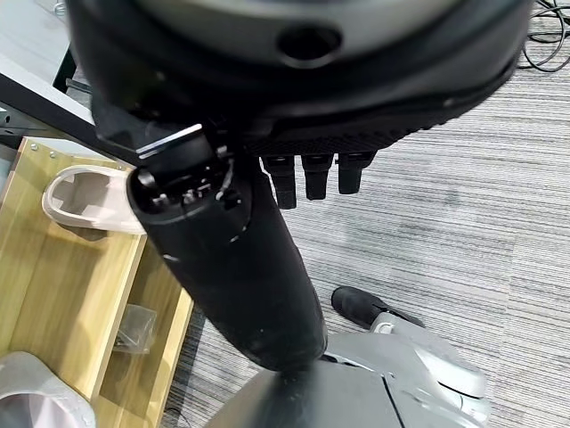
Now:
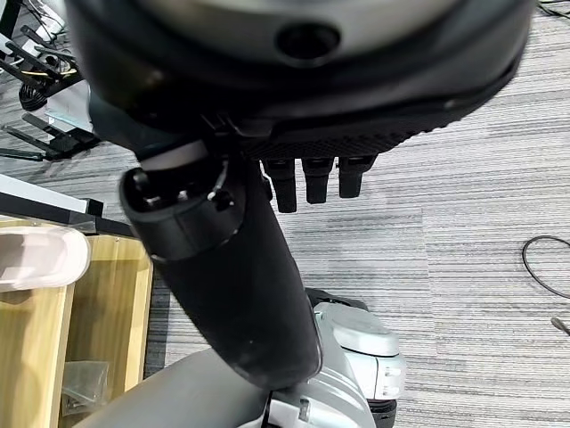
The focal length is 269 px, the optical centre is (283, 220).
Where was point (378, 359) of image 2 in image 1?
[462, 397]
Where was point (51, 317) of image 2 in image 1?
[121, 261]
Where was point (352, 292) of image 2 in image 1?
[411, 308]
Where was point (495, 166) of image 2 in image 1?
out of view
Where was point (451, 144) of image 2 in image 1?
[568, 170]
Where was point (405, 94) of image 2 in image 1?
on the gripper
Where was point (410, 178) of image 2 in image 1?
[509, 199]
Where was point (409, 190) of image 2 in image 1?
[505, 212]
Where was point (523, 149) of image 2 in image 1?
out of view
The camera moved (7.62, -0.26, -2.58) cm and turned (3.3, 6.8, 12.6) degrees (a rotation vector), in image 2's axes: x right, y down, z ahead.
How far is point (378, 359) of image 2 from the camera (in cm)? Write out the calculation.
Same point in image 1: (462, 397)
Lens distortion: small
Corrected for the turn = (462, 397) rotated by (-3.3, -6.8, -12.6) degrees = (458, 366)
Parallax in x = 458 - 378 = 80 px
Pixels from centre = 458 - 283 = 175 px
Depth = (focal length * move right - pixels from centre * move ahead) / parallax = (269 * 7.62 - 175 * (-2.58)) / 80 = (2049.78 - (-451.5)) / 80 = 2501.28 / 80 = 31.3 cm
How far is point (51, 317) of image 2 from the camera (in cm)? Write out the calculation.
Same point in image 1: (121, 261)
Lens distortion: small
Corrected for the turn = (121, 261) rotated by (-3.3, -6.8, -12.6) degrees = (88, 323)
Parallax in x = 88 - 51 = 37 px
Pixels from centre = 88 - 283 = -195 px
Depth = (focal length * move right - pixels from centre * move ahead) / parallax = (269 * 7.62 - (-195) * (-2.58)) / 37 = (2049.78 - 503.1) / 37 = 1546.68 / 37 = 41.8 cm
